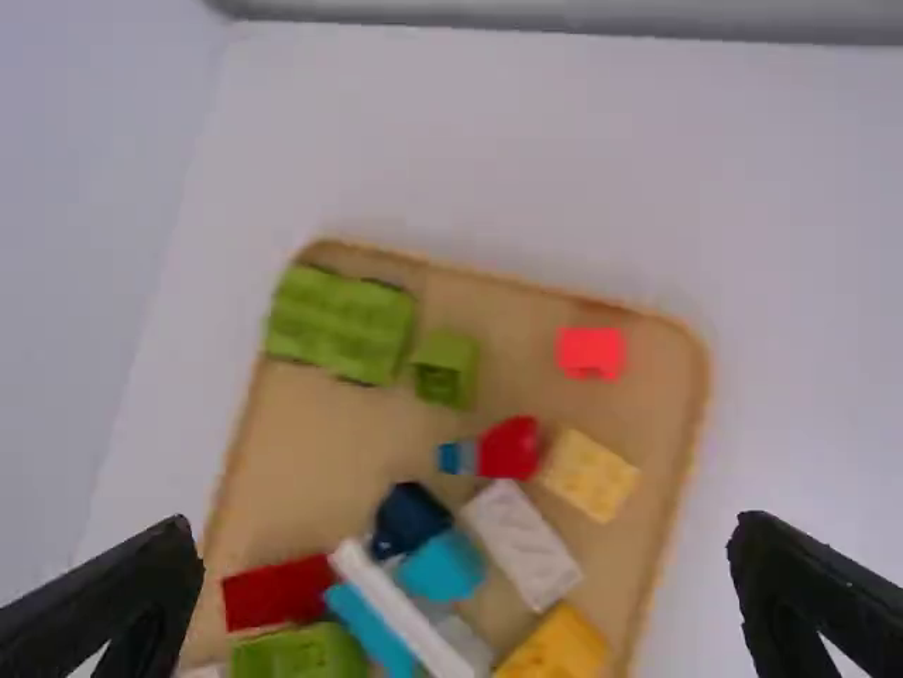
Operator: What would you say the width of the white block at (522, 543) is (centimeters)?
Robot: 3.6 centimeters.
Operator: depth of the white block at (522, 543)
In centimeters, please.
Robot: 28.8 centimeters.
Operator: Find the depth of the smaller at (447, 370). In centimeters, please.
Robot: 30.4 centimeters.
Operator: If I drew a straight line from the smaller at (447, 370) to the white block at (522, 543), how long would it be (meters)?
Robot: 0.099 meters.
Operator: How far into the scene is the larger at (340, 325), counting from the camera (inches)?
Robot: 12.9 inches.
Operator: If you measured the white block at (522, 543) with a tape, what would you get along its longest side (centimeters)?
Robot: 6.7 centimeters.
